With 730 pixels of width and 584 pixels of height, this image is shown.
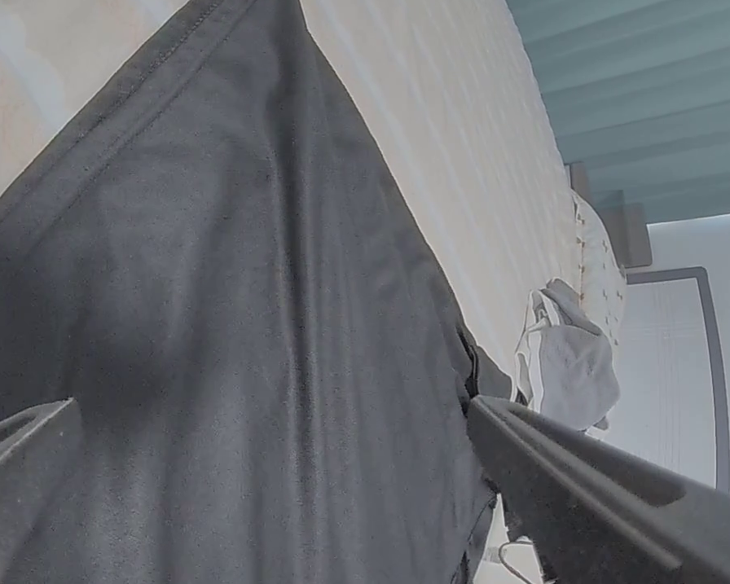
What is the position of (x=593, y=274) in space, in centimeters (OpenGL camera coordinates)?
(67.5, 3.1, -121.8)

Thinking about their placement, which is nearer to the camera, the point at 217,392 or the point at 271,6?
the point at 217,392

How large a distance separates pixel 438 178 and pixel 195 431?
1.093 ft

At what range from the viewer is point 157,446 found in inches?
6.36

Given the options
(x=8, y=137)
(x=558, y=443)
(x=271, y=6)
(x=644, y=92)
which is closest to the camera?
(x=558, y=443)

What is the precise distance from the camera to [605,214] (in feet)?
5.74

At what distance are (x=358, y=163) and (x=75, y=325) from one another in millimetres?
200

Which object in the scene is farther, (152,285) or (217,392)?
(217,392)

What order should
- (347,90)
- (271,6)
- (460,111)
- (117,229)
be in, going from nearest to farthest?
(117,229) → (271,6) → (347,90) → (460,111)

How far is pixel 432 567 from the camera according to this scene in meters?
0.39

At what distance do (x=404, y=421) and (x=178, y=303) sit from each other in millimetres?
223

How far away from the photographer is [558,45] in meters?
1.31

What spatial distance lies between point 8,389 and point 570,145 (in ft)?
6.21

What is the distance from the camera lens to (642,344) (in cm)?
138.7

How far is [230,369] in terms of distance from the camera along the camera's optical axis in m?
0.19

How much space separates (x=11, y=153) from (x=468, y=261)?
0.43 meters

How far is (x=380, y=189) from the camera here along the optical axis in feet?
0.97

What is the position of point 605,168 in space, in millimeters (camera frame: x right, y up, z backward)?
(1026, 467, -1654)

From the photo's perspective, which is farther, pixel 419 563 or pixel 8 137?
pixel 419 563

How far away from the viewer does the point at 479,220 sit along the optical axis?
51.7cm

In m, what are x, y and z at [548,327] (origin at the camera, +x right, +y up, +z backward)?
(0.295, -0.062, -0.684)

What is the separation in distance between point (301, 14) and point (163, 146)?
13.6 cm

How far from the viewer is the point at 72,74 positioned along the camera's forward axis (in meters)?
0.13
